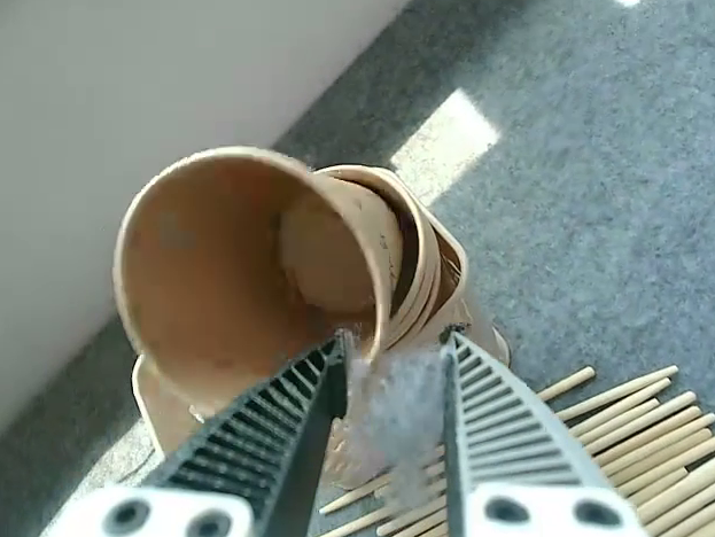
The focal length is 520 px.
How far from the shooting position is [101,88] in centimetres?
34.7

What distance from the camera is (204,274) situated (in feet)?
0.592

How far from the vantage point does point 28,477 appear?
433 mm

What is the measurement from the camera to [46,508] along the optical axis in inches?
16.33

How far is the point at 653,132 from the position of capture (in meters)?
0.345

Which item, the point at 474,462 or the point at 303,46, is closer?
the point at 474,462

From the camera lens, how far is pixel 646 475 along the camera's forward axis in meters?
0.275

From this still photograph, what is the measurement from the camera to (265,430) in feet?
0.325

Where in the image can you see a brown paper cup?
[224, 261]

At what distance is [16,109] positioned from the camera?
32.3 centimetres

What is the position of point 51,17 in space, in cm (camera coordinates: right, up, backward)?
(-17.9, 14.7, -30.4)

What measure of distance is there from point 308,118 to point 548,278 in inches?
10.05

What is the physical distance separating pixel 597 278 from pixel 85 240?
0.373 metres

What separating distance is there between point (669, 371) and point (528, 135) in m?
0.185

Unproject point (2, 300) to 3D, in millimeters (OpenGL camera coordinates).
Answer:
(-267, -24, -394)

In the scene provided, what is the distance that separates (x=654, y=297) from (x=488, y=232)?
0.110 m

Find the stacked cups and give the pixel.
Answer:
(414, 251)

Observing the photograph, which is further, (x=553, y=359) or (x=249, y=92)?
(x=249, y=92)

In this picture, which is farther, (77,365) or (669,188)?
(77,365)
